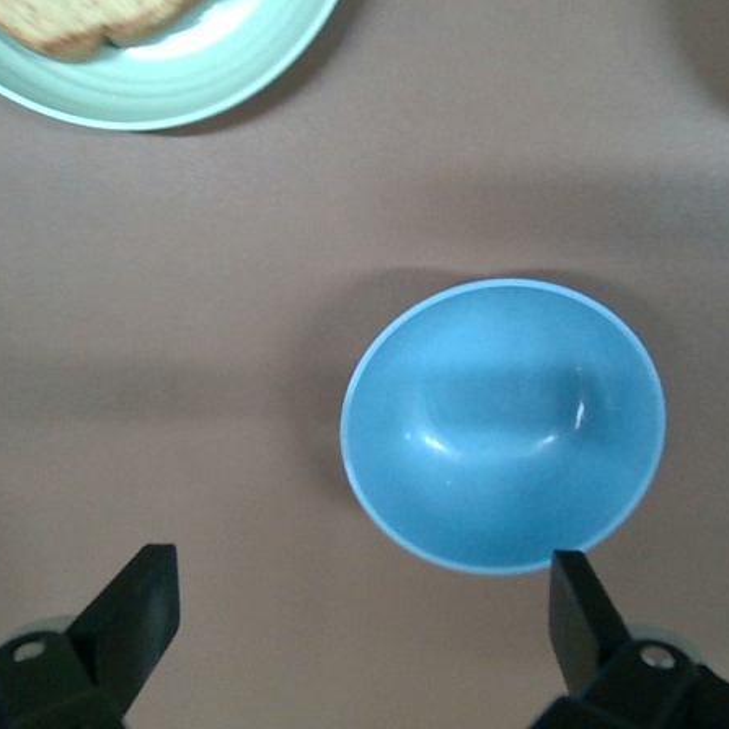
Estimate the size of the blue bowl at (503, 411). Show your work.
True span ~ 13.9 cm
Edges: (341, 426), (664, 426)
Span in the image = 664 - 341 = 323 px
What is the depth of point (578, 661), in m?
0.124
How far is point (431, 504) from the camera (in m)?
0.307
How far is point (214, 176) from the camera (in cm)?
29.0
